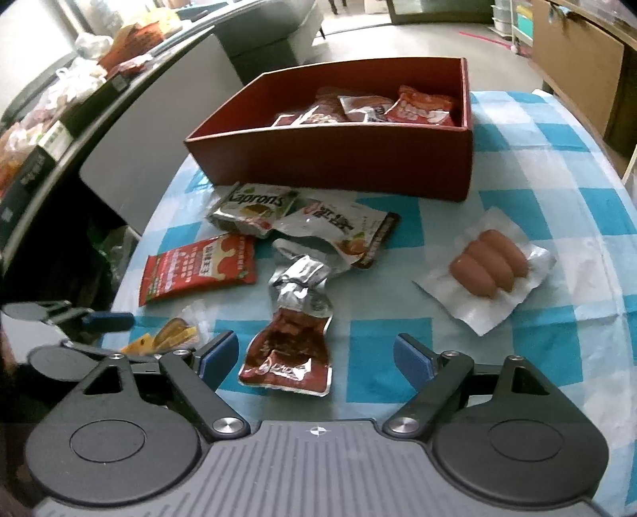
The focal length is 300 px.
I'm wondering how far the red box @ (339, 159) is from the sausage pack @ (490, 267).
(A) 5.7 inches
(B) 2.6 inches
A
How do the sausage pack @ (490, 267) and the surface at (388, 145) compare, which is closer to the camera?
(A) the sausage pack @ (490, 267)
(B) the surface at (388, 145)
A
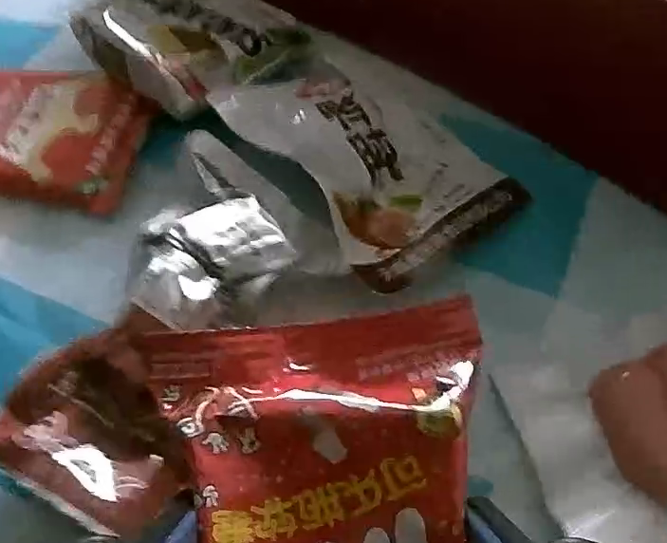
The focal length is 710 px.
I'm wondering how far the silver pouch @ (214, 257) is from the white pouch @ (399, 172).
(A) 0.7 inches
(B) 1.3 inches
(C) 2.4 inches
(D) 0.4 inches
C
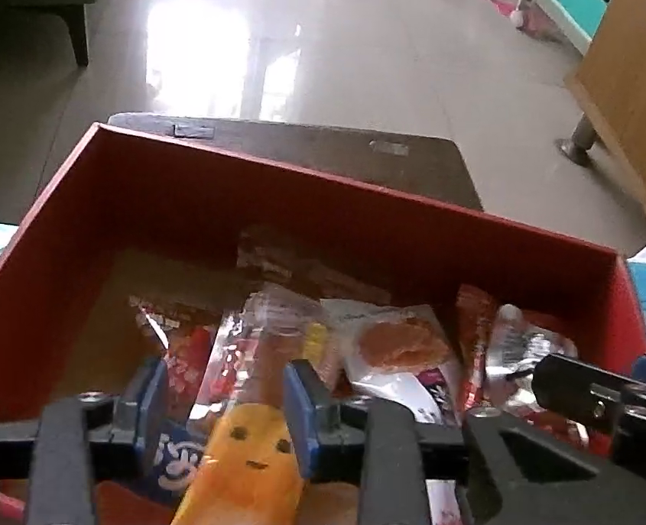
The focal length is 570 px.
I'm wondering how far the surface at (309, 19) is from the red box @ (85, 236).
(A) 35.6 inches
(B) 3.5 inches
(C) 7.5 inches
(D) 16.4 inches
A
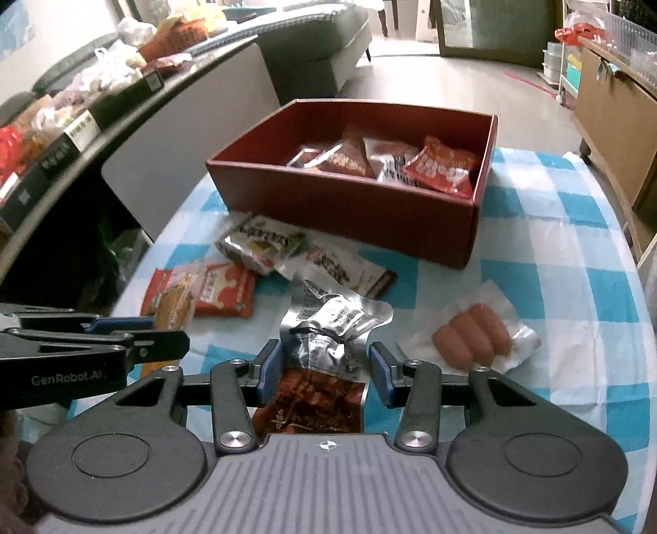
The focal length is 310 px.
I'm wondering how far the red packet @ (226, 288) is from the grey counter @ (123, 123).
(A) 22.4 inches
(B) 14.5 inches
B
